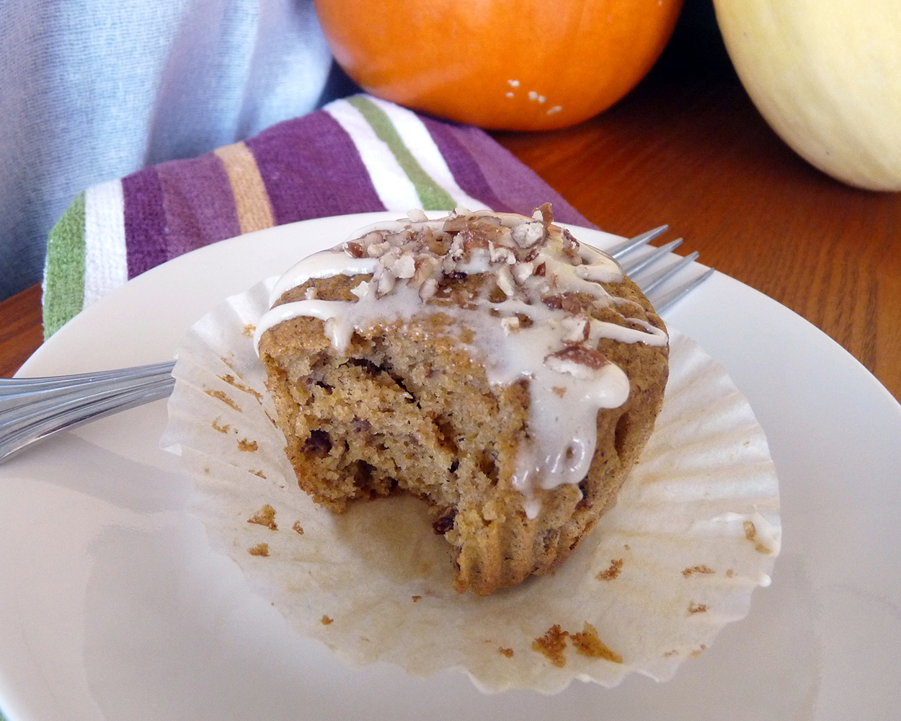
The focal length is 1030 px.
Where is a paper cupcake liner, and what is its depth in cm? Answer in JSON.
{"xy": [406, 564], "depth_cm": 20.4}
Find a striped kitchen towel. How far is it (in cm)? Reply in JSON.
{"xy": [277, 194], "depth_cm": 27.7}
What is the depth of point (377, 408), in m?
0.196
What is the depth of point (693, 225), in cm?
28.6
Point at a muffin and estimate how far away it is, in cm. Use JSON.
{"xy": [468, 381], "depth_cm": 18.3}
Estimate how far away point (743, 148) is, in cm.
32.3
